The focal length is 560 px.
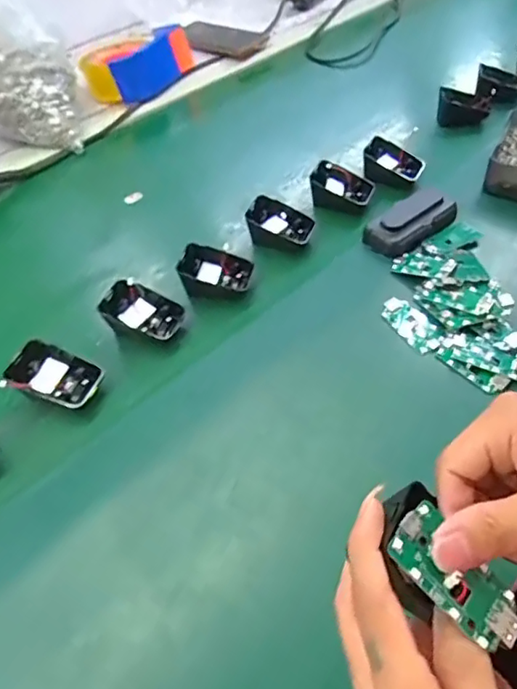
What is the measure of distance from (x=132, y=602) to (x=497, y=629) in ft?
0.81

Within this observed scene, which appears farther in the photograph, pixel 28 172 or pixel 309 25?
pixel 309 25

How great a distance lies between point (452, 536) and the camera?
240mm

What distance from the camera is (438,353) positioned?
0.48 meters

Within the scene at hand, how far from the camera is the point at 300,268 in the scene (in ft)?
1.93

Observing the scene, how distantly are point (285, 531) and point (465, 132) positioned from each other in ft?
1.83

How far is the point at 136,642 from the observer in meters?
0.39

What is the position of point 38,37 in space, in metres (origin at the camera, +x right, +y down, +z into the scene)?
(-0.252, -0.358, 0.669)

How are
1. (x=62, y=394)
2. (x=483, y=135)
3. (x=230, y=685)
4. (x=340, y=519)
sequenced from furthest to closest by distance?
(x=483, y=135)
(x=62, y=394)
(x=340, y=519)
(x=230, y=685)

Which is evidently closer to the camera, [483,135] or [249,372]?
[249,372]

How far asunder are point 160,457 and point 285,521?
109mm

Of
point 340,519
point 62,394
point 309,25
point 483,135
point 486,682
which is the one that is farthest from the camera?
point 309,25

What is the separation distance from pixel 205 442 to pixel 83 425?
11.3 centimetres

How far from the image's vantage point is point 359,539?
24.6 cm

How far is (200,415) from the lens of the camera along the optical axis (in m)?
0.48

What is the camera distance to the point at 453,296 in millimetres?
499

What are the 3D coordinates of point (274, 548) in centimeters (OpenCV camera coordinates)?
(1.4, 14.4, 41.7)

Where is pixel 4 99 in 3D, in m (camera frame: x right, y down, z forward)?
(-0.308, -0.303, 0.721)

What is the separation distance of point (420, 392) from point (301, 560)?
167mm

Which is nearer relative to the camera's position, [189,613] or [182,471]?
[189,613]

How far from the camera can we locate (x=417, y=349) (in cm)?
49.1

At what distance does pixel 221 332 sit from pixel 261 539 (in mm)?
201

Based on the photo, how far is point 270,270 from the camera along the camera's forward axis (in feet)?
1.95
